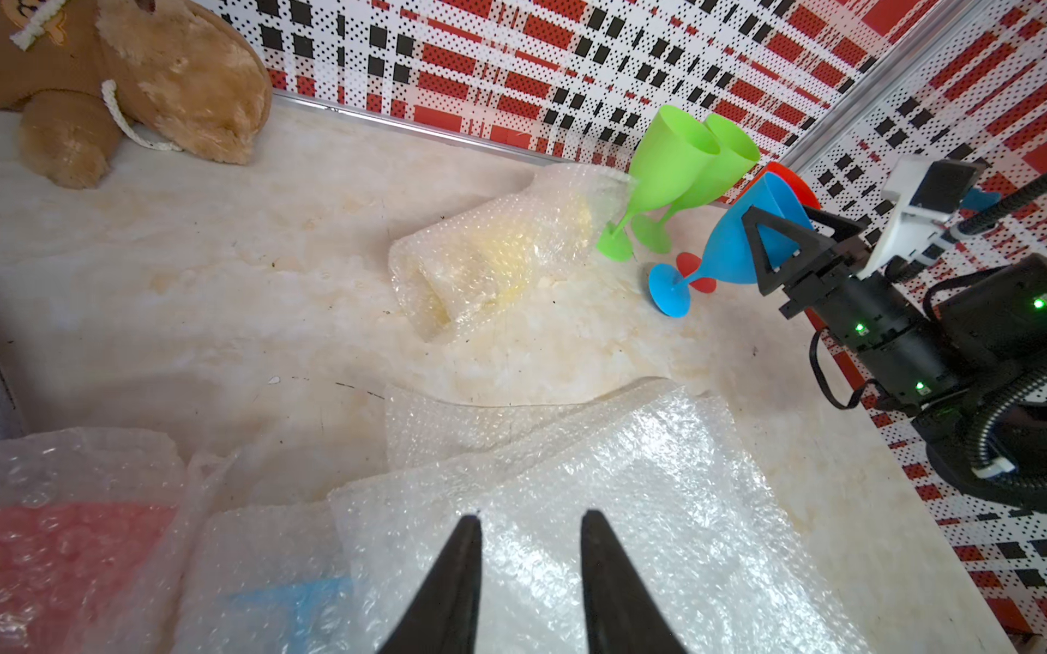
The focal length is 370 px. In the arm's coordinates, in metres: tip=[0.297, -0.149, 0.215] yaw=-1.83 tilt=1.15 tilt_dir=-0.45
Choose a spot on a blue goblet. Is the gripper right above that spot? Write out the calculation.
Blue goblet: at (730, 254)
Spot straight below the gripper: (410, 583)
Gap right in the image ≈ 0.273 m
Gap up in the image ≈ 0.282 m
Image right, in the arm's axes = (cos(yaw), sin(yaw)) = (cos(-1.83), sin(-1.83)) = (-0.256, -0.967)
Image up, in the arm's axes = (-sin(yaw), cos(yaw)) = (0.967, -0.256)
Move = gap right · image right + gap up · image up = 0.273 · (-0.256, -0.967) + 0.282 · (0.967, -0.256) = (0.203, -0.336) m
New position = tip + move = (0.297, -0.149) + (0.203, -0.336) = (0.500, -0.485) m
Distance to move = √(0.203² + (-0.336)²) = 0.393 m
Lined up (within 0.02 m)? 0.393 ≥ 0.02, so no
